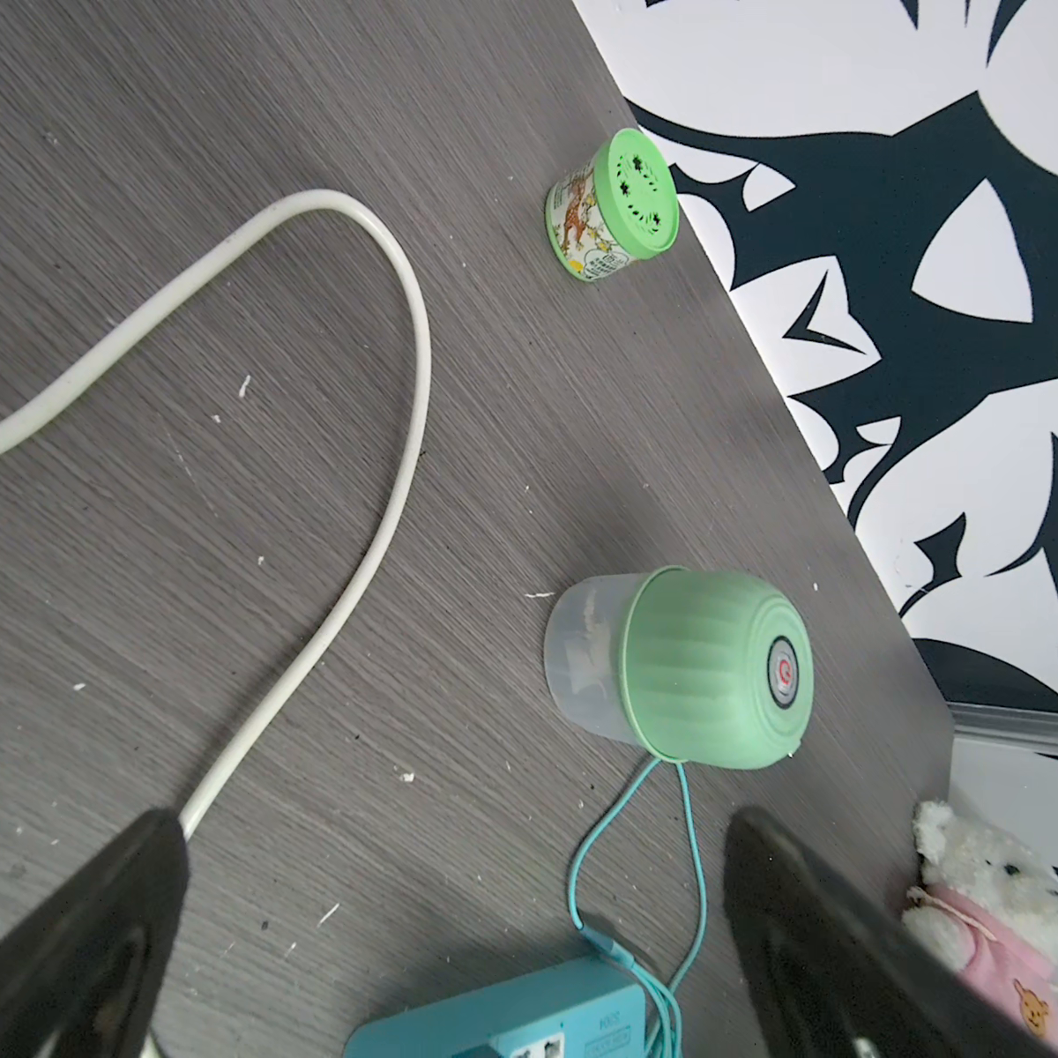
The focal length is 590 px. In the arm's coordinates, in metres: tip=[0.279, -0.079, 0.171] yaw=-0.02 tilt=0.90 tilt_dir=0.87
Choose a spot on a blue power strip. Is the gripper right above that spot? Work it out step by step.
Blue power strip: at (571, 1011)
Where the gripper would land: (180, 723)
Error right in the picture ≈ 0.173 m
Error up in the picture ≈ -0.134 m
Picture right, in the arm's axes = (cos(yaw), sin(yaw)) = (cos(-0.02), sin(-0.02)) = (1.000, -0.020)
Picture up, in the arm's axes = (-sin(yaw), cos(yaw)) = (0.020, 1.000)
Move = error right × picture right + error up × picture up = 0.173 × (1.000, -0.020) + (-0.134) × (0.020, 1.000) = (0.170, -0.137) m
Target = tip + move = (0.279, -0.079) + (0.170, -0.137) = (0.449, -0.216) m
Length of the move = √(0.170² + (-0.137)²) = 0.218 m
Lined up (within 0.02 m)? 0.218 ≥ 0.02, so no
